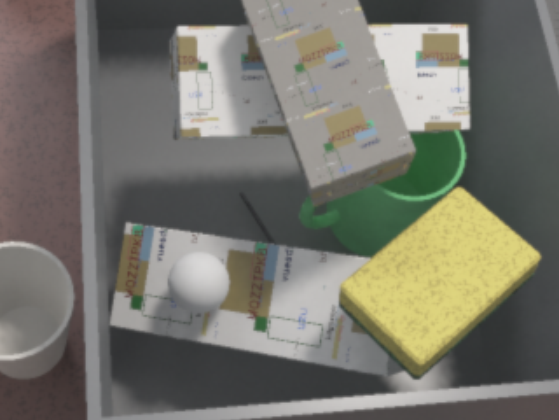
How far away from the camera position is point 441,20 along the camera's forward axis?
817mm

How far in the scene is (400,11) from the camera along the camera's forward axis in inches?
33.94

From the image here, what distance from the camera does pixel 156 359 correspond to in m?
0.722

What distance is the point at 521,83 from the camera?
2.161ft

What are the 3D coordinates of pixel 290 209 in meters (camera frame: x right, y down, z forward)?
(0.009, -0.001, 0.787)

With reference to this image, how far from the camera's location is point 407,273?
0.578 m

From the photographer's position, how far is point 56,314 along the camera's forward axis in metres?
0.714

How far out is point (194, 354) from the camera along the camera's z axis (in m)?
0.727

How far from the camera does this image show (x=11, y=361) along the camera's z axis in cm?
62.6

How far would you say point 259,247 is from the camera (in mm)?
642
